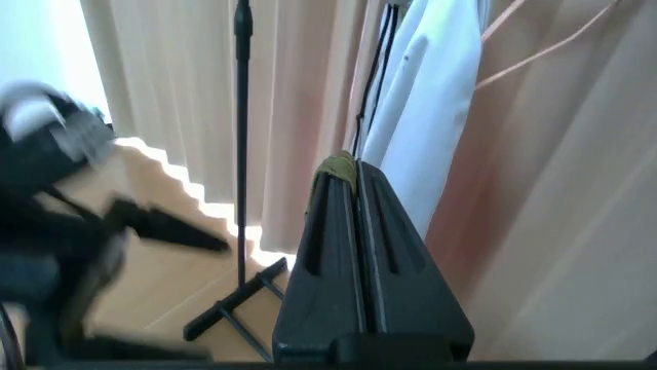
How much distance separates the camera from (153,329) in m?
0.878

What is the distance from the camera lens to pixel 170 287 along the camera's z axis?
3.170 feet

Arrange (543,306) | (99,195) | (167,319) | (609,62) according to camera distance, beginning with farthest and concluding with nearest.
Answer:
(99,195)
(167,319)
(543,306)
(609,62)

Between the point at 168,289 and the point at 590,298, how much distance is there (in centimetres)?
99.0

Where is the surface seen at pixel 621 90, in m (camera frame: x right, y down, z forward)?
(0.359, -0.119, 0.398)

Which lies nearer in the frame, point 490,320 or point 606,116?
point 606,116

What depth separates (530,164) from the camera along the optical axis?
494mm

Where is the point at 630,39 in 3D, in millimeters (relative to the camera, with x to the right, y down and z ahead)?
(351, -172, 378)

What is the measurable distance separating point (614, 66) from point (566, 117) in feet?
0.246

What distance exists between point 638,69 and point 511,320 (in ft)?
1.497

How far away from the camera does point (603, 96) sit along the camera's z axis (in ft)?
1.348

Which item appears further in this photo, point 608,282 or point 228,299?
point 228,299

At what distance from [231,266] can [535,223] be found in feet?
2.783

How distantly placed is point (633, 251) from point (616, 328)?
0.144m

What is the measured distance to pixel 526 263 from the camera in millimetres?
560

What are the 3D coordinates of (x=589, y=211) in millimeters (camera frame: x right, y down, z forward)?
(375, 32, 469)

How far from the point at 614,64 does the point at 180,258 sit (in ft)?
3.648

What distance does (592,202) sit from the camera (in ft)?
1.516

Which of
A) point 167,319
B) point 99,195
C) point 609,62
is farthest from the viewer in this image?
point 99,195

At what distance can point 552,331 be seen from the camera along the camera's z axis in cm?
57.8

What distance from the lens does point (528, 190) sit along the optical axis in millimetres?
511

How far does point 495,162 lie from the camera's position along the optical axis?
1.724 ft

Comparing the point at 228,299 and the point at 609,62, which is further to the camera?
the point at 228,299
